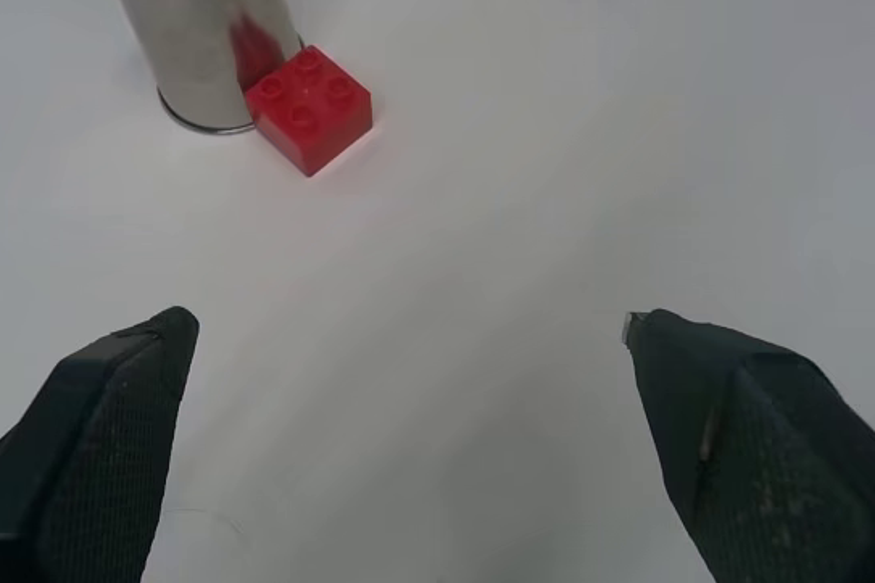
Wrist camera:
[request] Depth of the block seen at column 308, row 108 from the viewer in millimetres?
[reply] 216 mm
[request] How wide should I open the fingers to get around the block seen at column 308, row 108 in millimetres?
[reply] 35 mm
